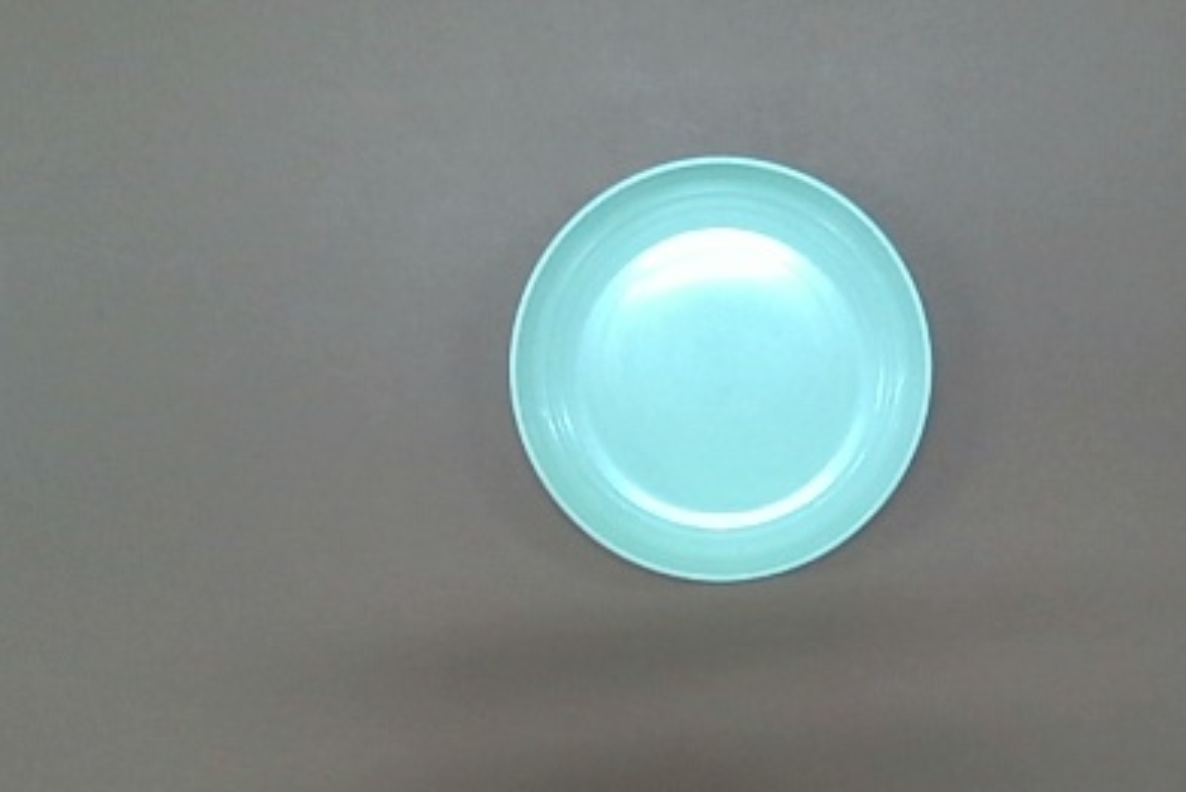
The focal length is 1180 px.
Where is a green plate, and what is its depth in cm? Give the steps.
Pixel: (723, 329)
Edges: (720, 159), (720, 581)
Size in pixels = 581 − 159 = 422 px
True size ≈ 19.6 cm
Depth = focal length × true size / size in pixels = 1180 × 19.6 / 422 = 54.8 cm
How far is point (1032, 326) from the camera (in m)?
0.570
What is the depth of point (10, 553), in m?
0.589
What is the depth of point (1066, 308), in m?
0.569
